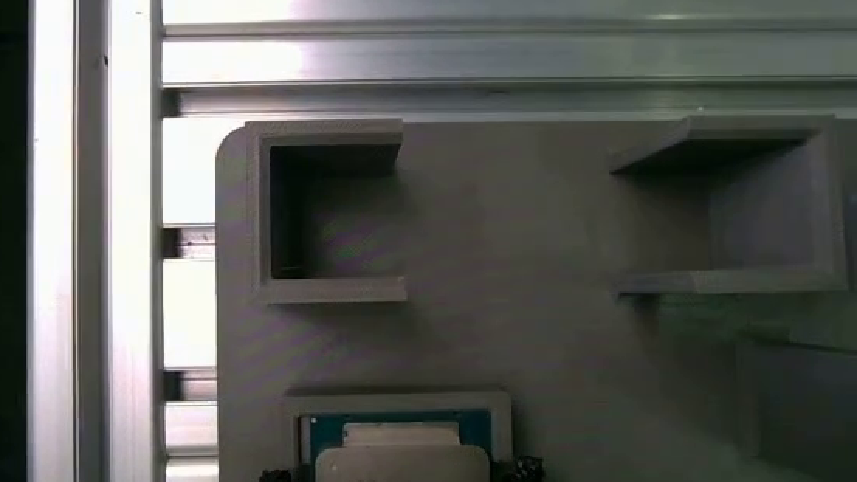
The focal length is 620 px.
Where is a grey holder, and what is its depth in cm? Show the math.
Position in the image: (755, 183)
Edges: (726, 117), (729, 291)
Size in the image = sqrt((729 - 726)^2 + (291 - 117)^2) = 174 px
Real size: about 3.8 cm
Depth = focal length * real size / size in the image = 620 * 3.8 / 174 = 13.5 cm
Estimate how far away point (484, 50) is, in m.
0.178
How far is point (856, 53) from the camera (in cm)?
18.0
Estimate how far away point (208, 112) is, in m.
0.178
